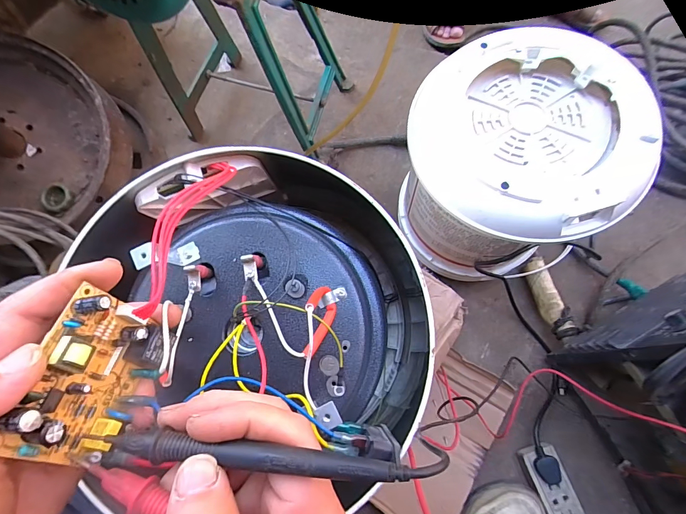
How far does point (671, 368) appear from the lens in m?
0.324

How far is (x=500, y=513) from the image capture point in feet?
1.624

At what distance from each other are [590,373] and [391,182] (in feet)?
1.541

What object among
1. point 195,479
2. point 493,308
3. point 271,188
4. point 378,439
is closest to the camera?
point 195,479

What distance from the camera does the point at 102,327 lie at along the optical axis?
177 mm

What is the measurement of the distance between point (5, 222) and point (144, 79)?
0.452m

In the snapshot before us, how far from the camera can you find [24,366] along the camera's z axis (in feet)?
0.460

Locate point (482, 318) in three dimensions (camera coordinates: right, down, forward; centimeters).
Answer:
(25.2, 11.0, 63.0)

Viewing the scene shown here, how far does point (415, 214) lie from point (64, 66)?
607mm

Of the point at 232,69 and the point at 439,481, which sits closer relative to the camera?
the point at 439,481

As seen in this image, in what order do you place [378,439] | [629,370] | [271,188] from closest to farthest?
[378,439], [271,188], [629,370]

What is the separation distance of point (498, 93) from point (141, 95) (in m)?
0.743

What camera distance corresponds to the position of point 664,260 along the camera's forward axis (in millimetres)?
691

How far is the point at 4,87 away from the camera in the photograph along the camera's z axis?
56.2 centimetres

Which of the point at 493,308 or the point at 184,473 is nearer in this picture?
the point at 184,473

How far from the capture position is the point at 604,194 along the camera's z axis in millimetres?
355

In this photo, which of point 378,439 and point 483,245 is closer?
point 378,439

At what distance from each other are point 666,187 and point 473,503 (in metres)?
0.722

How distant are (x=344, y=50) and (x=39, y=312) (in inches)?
32.57

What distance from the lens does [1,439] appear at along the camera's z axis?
0.140 metres

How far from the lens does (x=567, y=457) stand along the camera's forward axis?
1.821ft

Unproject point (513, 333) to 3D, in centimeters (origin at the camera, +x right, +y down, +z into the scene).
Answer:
(31.1, 14.0, 63.6)

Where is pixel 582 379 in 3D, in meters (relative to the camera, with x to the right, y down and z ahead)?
(0.387, 0.198, 0.563)
